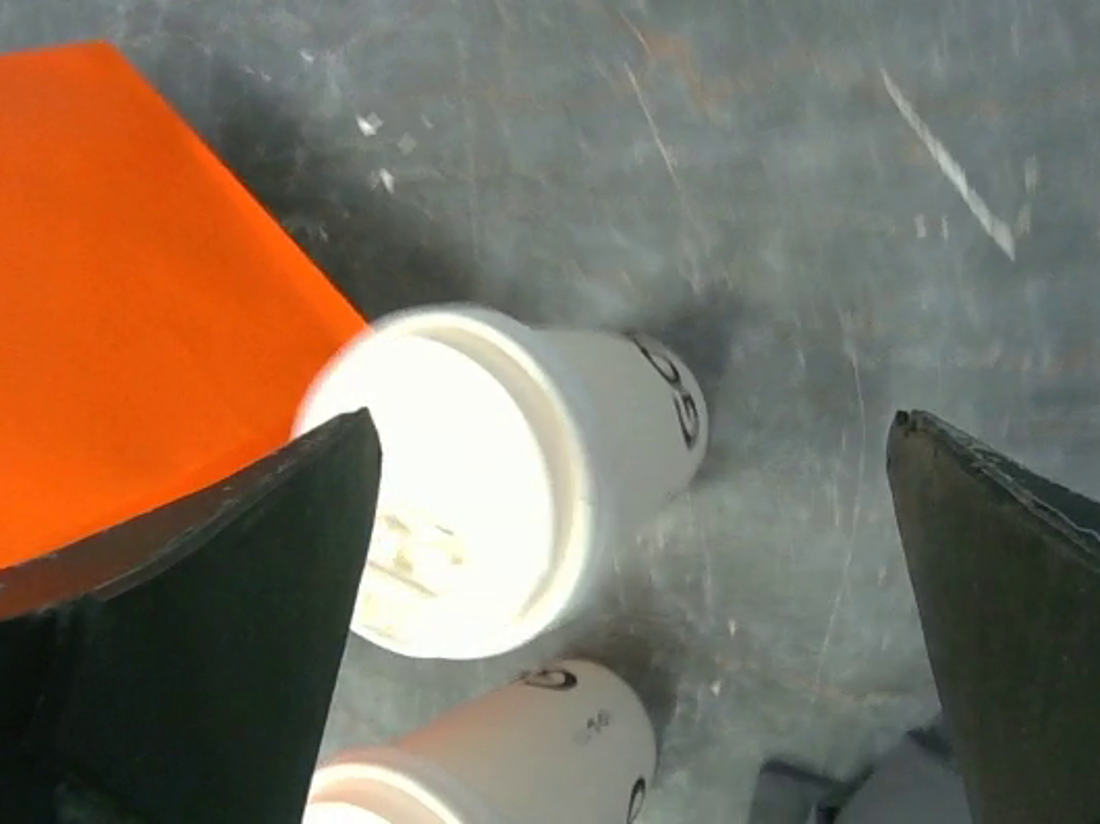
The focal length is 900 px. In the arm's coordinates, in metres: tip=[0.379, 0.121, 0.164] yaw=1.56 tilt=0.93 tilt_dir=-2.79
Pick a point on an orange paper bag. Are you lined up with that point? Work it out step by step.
Orange paper bag: at (55, 324)
Going straight down, the gripper lands at: (846, 364)
Gap right in the picture ≈ -0.217 m
Gap up in the picture ≈ 0.014 m
Picture right, in the arm's axes = (cos(yaw), sin(yaw)) = (cos(1.56), sin(1.56)) = (0.011, 1.000)
Picture up, in the arm's axes = (-sin(yaw), cos(yaw)) = (-1.000, 0.011)
Move = gap right × picture right + gap up × picture up = -0.217 × (0.011, 1.000) + 0.014 × (-1.000, 0.011) = (-0.016, -0.217) m
New position = tip + move = (0.379, 0.121) + (-0.016, -0.217) = (0.363, -0.096) m
Length of the move = √((-0.016)² + (-0.217)²) = 0.218 m
Lined up (within 0.02 m)? 0.218 ≥ 0.02, so no
